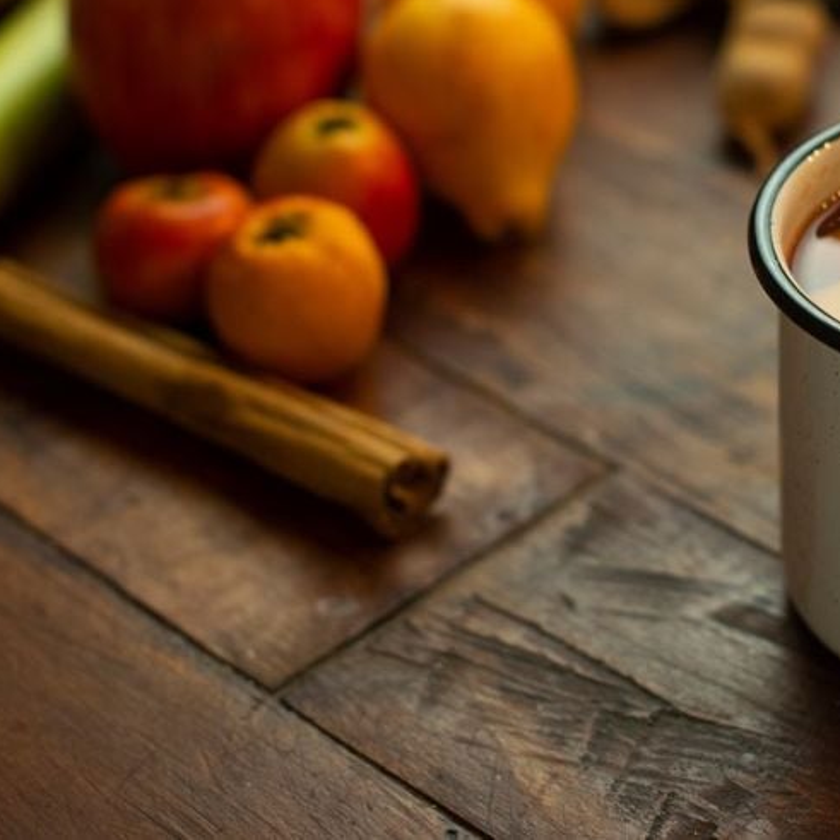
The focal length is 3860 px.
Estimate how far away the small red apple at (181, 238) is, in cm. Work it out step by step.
Opposite edges: (95, 221), (242, 221)
Actual size: about 3.3 cm
Size in the image = 242 - 95 = 147 px
Depth = focal length * actual size / size in the image = 3860 * 3.3 / 147 = 86.7 cm
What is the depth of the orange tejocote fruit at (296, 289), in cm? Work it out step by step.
Opposite edges: (296, 196), (296, 381)
Actual size: about 4.1 cm
Size in the image = 381 - 196 = 185 px
Depth = focal length * actual size / size in the image = 3860 * 4.1 / 185 = 85.5 cm
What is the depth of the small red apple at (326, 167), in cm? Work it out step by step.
Opposite edges: (264, 143), (419, 224)
Actual size: about 4.1 cm
Size in the image = sqrt((419 - 264)^2 + (224 - 143)^2) = 175 px
Depth = focal length * actual size / size in the image = 3860 * 4.1 / 175 = 90.4 cm
